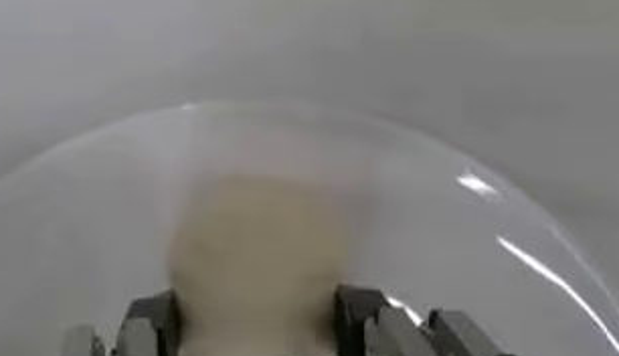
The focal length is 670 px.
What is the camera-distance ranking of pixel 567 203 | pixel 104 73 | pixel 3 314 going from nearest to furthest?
pixel 3 314 < pixel 104 73 < pixel 567 203

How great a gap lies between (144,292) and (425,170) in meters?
0.12

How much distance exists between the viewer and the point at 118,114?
0.26m

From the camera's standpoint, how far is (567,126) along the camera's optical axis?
0.957ft

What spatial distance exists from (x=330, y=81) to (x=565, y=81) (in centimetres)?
10.0

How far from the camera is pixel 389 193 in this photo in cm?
26.2

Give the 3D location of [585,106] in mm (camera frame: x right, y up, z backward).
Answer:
(114, 30, -294)

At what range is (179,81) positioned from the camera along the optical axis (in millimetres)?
267

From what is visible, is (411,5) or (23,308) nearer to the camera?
(23,308)

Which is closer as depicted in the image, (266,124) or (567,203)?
(266,124)

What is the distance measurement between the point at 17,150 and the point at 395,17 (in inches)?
6.48

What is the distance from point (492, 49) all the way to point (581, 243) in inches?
3.40

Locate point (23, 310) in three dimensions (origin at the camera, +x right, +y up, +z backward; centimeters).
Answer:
(-10.5, -4.9, -23.6)

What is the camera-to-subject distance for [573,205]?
287 millimetres

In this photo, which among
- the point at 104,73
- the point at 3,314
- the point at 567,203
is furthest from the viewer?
the point at 567,203

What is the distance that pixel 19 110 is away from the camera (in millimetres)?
254

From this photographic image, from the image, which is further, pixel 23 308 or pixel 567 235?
pixel 567 235

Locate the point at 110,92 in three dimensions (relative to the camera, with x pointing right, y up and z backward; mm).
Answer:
(-80, 35, -262)

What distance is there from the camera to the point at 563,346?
269 mm

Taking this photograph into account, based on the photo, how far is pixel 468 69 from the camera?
0.29 meters

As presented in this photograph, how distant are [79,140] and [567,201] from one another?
19.5 centimetres

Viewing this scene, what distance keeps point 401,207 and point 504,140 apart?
0.06 meters

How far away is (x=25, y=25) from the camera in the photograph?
0.26 metres
